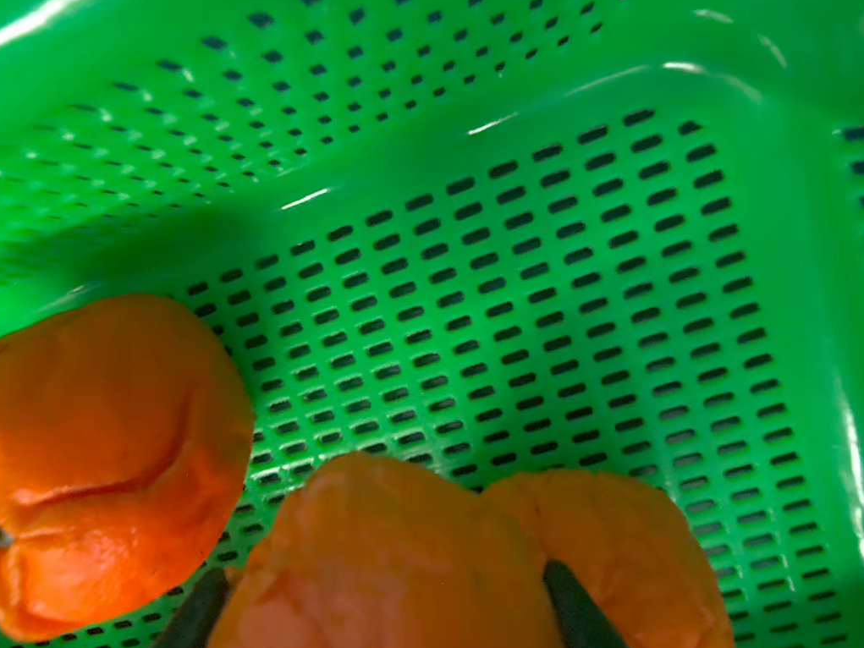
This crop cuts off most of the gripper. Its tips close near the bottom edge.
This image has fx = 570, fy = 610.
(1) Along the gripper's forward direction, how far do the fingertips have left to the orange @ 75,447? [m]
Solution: 0.023
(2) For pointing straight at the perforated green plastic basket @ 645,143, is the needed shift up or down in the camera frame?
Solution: up
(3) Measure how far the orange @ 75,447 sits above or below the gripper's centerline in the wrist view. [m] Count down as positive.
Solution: -0.012
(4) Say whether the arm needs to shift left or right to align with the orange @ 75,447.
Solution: left
